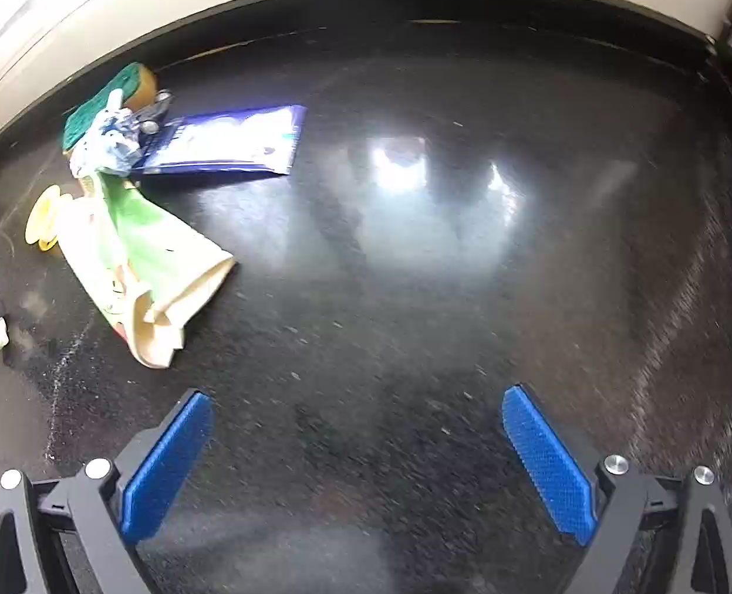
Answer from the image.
What's the distance to the blue packet at (228, 142) from the camera position? I need it in millimeters. Tell me briefly.
Roughly 221 millimetres from the viewpoint.

Which sits further from the lens, the cup at (146, 271) or the surface at (332, 533)? Answer in a sentence.
That's the cup at (146, 271).

The surface at (120, 485) vs the surface at (400, 217), which is nearer the lens? Answer in a sentence.
The nearer one is the surface at (120, 485).

